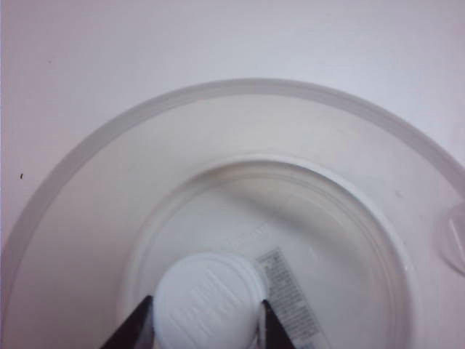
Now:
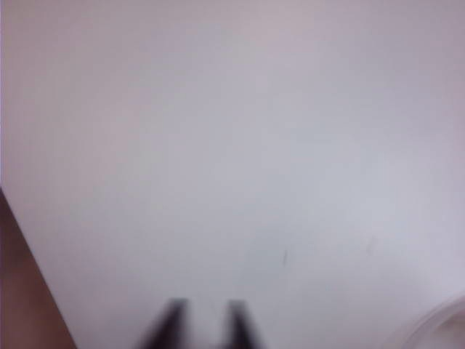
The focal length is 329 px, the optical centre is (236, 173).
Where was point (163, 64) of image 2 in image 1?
out of view
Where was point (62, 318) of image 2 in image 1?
out of view
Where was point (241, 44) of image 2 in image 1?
out of view
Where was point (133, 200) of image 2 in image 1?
out of view
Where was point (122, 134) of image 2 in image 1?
out of view
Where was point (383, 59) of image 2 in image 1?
out of view
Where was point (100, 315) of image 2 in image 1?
out of view
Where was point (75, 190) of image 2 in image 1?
out of view
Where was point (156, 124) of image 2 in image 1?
out of view
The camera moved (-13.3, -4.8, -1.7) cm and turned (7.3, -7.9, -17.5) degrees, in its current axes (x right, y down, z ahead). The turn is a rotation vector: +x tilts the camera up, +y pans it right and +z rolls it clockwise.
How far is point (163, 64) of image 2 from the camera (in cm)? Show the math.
Match in image 1: out of view, so can't triangulate
Depth ~ 30.6 cm
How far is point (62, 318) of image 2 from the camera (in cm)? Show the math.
Match in image 1: out of view, so can't triangulate
Depth ~ 24.2 cm
